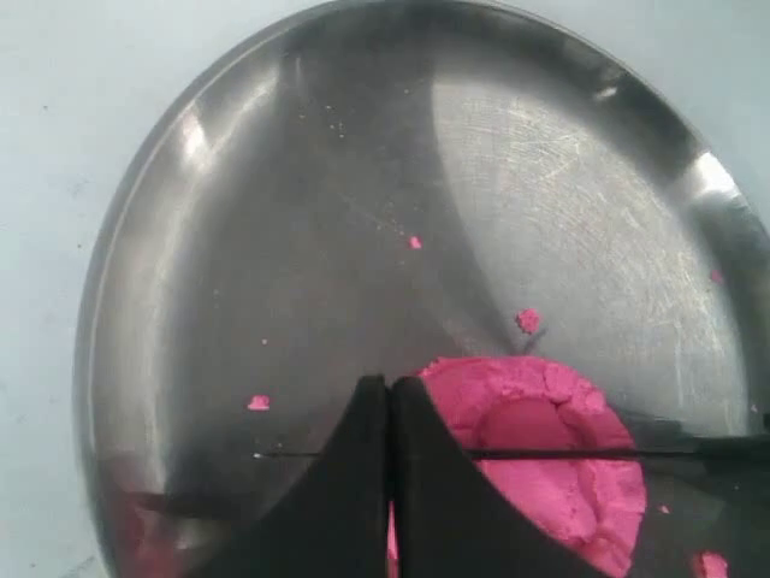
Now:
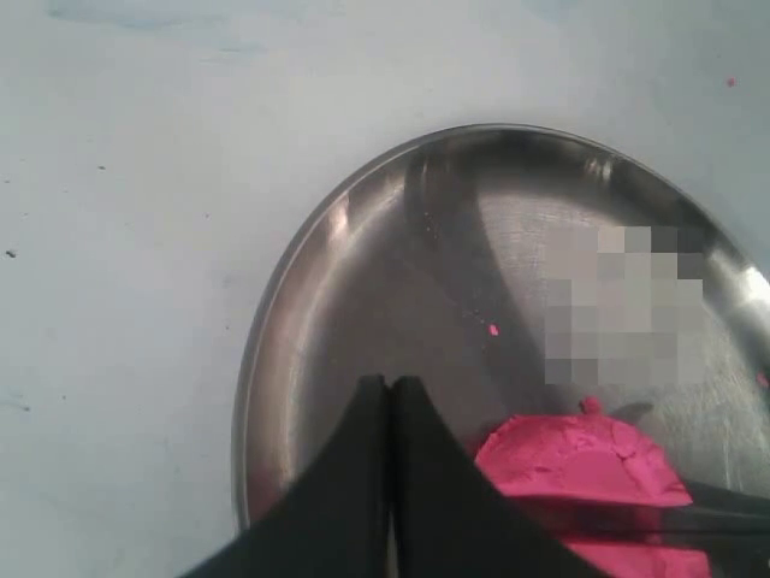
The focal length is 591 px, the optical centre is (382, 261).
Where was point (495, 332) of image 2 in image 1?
[417, 245]
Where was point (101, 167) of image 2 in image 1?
out of view
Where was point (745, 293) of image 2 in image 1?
[700, 184]
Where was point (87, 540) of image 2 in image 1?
out of view
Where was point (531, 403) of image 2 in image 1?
[462, 322]
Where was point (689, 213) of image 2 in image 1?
[640, 97]
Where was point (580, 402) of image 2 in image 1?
[517, 316]
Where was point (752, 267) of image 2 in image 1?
[707, 153]
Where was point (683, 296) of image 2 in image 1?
[633, 191]
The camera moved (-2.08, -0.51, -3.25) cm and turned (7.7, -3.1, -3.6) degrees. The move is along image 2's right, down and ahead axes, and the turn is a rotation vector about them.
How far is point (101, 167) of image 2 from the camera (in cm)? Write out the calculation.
Match in image 1: out of view, so can't triangulate
Depth ≈ 20.2 cm
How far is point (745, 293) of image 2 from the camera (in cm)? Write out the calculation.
Match in image 1: (700, 184)
Lens distortion: small
With the camera's turn undone = (700, 184) rotated by (-7.7, 3.1, 3.6) degrees = (742, 284)
Disparity in y = 284 - 293 = -9 px, too small to triangulate
Depth ≈ 27.6 cm
